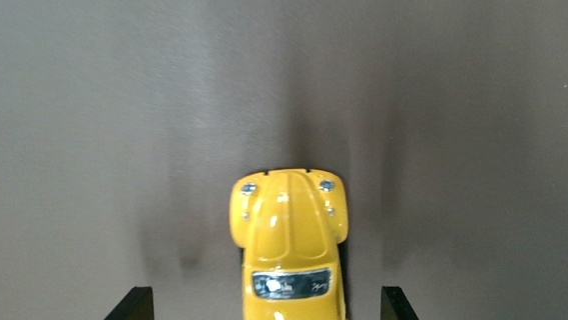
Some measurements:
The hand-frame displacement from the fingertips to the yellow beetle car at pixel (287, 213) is 1 cm to the right, 4 cm up and 1 cm back.
